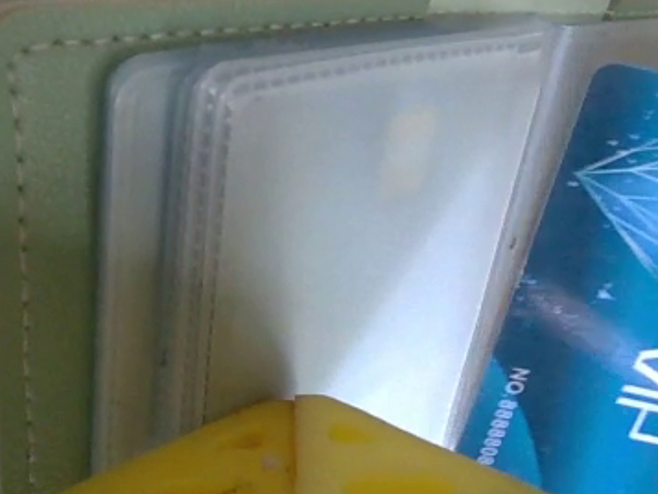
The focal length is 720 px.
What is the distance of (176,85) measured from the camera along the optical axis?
67 millimetres

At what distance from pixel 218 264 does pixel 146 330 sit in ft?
0.037

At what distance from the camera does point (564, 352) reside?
5.07 inches

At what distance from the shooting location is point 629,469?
0.444 ft

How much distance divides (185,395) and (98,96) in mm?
35

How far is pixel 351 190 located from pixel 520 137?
1.34 inches

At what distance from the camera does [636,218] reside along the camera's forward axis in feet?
0.385

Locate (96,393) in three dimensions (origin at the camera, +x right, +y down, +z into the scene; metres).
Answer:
(-0.026, 0.016, 0.080)

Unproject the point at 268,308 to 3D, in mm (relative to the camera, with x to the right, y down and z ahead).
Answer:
(-7, 7, 83)

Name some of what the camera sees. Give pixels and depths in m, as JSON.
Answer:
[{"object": "grey-green soft card holder", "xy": [47, 282], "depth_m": 0.071}]

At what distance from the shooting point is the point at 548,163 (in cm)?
11.5

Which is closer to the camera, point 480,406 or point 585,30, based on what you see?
point 585,30

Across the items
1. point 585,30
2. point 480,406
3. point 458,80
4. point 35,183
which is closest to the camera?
point 35,183

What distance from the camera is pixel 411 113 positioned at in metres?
0.085

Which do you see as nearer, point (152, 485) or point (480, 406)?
point (152, 485)

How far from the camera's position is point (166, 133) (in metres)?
0.068

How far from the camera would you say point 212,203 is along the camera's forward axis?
2.78 inches

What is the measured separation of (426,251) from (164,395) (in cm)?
4.0
